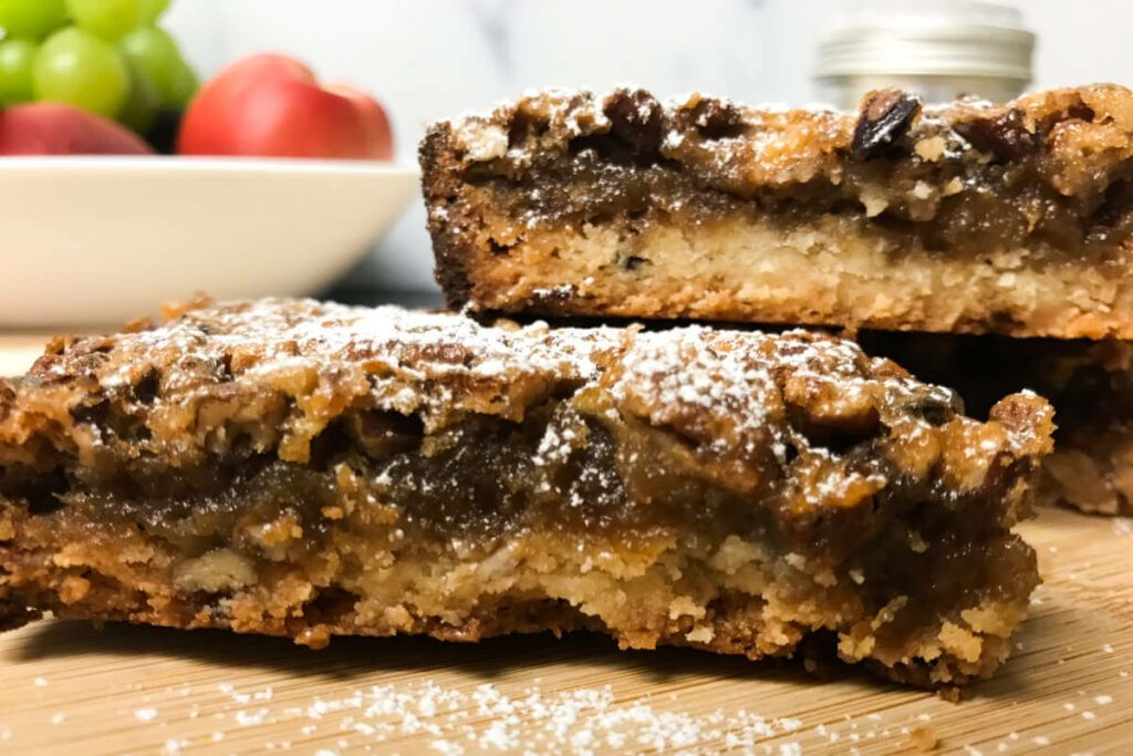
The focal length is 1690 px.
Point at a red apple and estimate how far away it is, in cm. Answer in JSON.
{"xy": [282, 115], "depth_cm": 51.3}
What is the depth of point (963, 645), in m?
0.312
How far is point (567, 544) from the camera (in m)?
0.320
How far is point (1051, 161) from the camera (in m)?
0.371
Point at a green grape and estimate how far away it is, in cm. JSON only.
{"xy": [82, 73], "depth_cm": 50.7}
